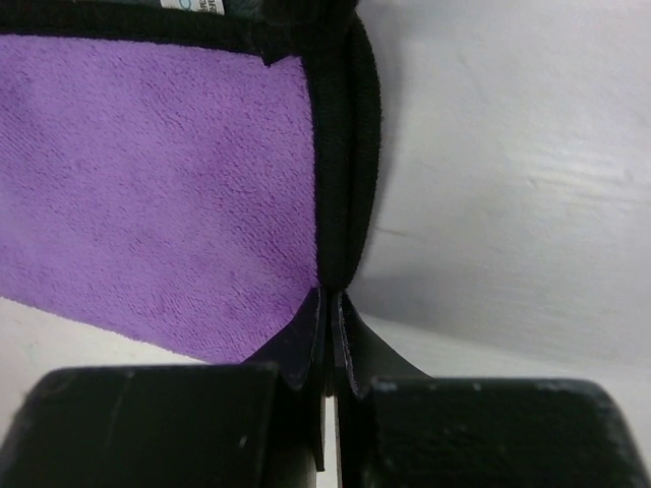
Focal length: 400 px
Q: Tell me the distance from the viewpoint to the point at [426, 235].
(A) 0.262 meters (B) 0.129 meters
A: B
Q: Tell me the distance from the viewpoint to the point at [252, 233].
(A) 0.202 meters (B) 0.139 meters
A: B
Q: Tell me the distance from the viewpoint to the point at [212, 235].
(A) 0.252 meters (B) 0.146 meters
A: B
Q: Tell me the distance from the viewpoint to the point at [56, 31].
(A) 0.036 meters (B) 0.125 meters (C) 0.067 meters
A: B
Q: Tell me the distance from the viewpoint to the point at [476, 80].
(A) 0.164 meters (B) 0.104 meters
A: B
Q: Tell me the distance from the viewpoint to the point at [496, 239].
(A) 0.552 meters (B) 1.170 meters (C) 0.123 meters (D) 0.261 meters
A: C
